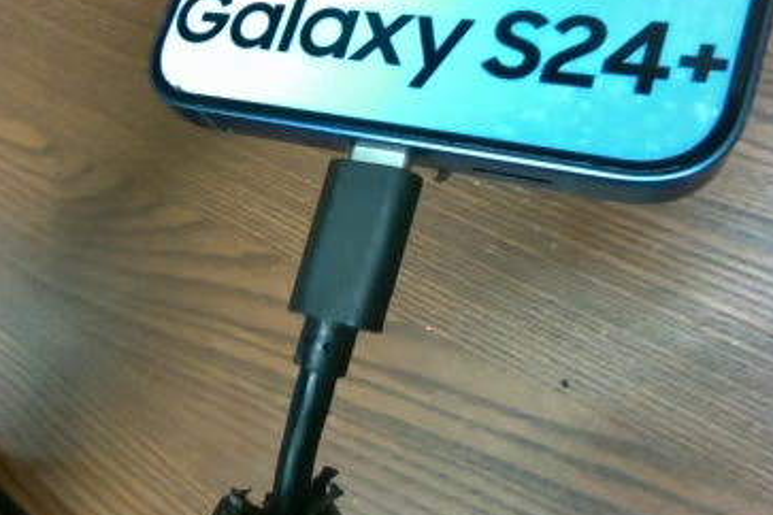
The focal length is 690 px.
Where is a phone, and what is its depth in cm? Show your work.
Position in the image: (518, 37)
Edges: (156, 51), (763, 51)
Apparent size = 763 − 156 = 607 px
True size ≈ 7.4 cm
Distance = focal length × true size ÷ apparent size = 690 × 7.4 ÷ 607 = 8.4 cm
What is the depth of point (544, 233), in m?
0.275
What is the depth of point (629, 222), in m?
0.260
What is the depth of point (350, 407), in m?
0.310
